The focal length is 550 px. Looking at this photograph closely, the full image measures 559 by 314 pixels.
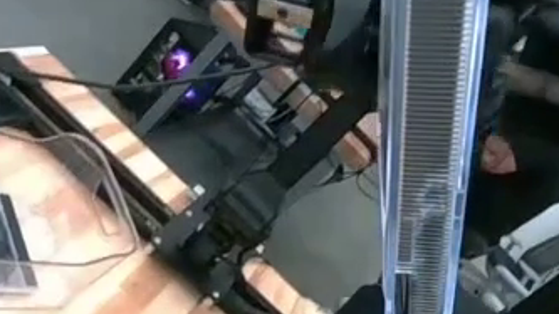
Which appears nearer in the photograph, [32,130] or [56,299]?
[56,299]

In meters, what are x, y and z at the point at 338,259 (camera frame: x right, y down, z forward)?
(0.344, 0.596, 3.123)

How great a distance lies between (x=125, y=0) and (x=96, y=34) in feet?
2.55

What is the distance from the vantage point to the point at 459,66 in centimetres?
7.0

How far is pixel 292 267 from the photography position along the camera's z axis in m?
2.72

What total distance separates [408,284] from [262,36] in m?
0.25

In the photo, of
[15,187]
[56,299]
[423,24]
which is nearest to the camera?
[423,24]

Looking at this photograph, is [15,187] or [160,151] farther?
[160,151]

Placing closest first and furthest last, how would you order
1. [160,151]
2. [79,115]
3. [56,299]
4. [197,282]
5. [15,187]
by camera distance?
[56,299]
[15,187]
[197,282]
[79,115]
[160,151]

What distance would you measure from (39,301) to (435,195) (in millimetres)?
588

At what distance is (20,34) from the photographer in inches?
106.75

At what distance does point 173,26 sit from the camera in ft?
9.08

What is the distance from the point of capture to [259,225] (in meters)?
0.72

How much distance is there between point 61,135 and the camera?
790mm

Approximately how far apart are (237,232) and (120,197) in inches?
6.79

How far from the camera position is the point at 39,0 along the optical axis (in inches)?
121.53

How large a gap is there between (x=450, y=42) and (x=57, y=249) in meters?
0.66

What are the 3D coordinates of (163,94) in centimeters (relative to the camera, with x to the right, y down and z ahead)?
(-47.4, -25.4, 241.9)

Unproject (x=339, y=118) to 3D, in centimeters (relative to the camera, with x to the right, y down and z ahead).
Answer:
(7.8, -4.8, 69.8)

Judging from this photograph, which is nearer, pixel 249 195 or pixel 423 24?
pixel 423 24

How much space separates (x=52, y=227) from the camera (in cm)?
67.1

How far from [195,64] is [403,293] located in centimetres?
235.4

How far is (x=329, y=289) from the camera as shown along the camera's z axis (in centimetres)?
280.9
